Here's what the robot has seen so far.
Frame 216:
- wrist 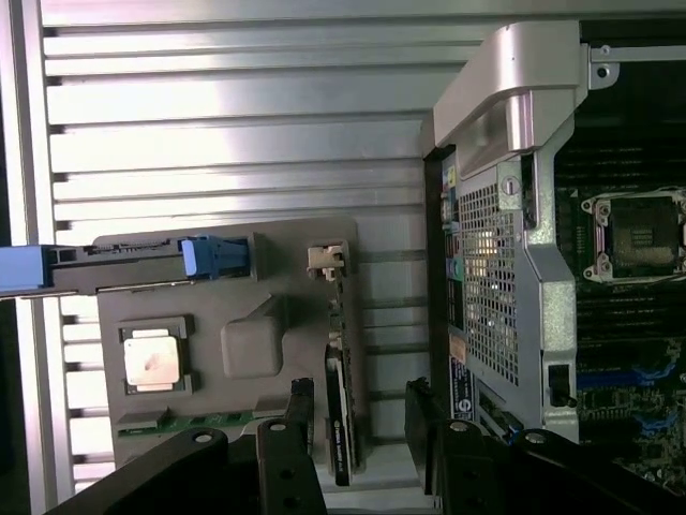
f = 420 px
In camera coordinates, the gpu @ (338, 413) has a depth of twenty-eight centimetres.
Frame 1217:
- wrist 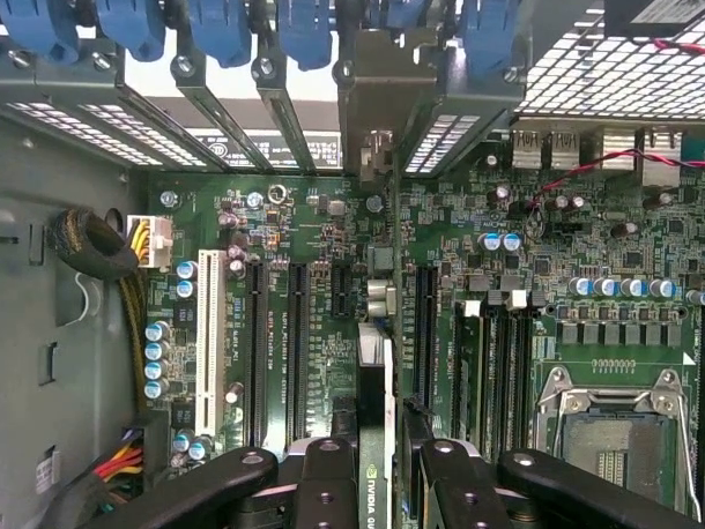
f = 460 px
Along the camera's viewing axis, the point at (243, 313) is twenty-two centimetres out.
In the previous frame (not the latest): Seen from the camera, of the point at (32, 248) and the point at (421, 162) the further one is the point at (421, 162).
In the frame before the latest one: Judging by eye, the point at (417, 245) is thirty-six centimetres from the camera.
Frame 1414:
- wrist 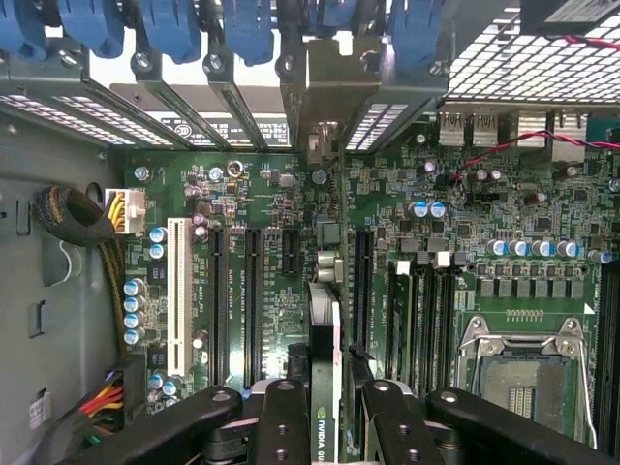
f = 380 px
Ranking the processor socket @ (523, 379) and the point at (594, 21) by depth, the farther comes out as the processor socket @ (523, 379).
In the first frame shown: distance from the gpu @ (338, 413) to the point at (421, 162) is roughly twenty-one centimetres
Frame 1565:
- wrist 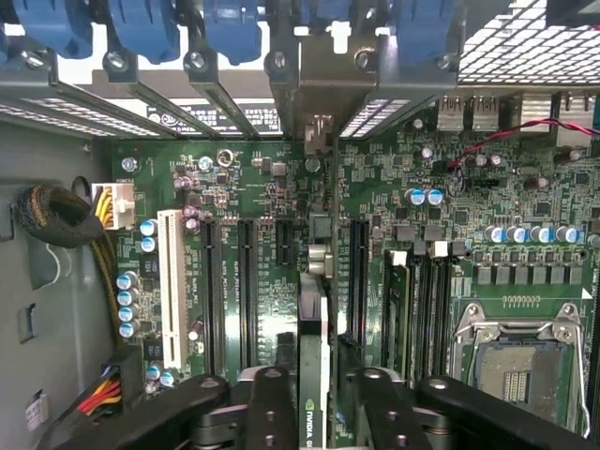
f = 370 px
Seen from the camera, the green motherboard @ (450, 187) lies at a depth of twenty centimetres.
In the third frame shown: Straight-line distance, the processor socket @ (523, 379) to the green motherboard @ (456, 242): nine centimetres.
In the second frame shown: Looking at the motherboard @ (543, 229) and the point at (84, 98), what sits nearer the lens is the point at (84, 98).
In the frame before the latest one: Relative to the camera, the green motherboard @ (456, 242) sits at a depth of twenty-two centimetres.
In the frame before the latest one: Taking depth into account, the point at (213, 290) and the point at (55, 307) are eight centimetres apart.
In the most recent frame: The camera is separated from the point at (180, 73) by nine centimetres.
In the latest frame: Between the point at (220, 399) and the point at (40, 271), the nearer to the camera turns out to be the point at (220, 399).
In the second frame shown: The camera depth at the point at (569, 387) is twenty-two centimetres.
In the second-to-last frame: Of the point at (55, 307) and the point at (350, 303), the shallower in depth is the point at (55, 307).
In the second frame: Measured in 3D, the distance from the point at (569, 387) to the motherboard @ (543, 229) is eight centimetres.
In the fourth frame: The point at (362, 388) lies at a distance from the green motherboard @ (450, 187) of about fourteen centimetres.
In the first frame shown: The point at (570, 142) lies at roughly thirty-four centimetres from the camera.
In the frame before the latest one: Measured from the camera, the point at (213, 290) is twenty-two centimetres away.
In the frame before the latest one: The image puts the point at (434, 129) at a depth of twenty-one centimetres.
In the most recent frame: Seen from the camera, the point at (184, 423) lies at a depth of nine centimetres.
